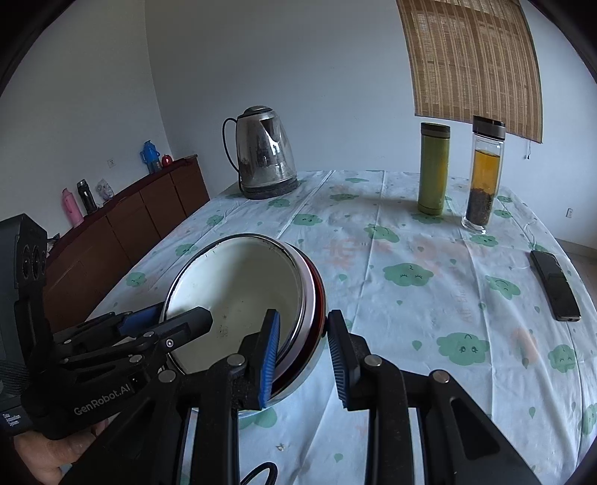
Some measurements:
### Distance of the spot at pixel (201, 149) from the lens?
2.10 m

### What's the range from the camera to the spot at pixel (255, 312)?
0.17 m

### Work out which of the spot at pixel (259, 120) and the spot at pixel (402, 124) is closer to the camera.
the spot at pixel (259, 120)

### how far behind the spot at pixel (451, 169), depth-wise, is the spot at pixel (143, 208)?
0.27 m

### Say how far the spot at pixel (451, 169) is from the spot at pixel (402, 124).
0.52 m

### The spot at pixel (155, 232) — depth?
1.84 m

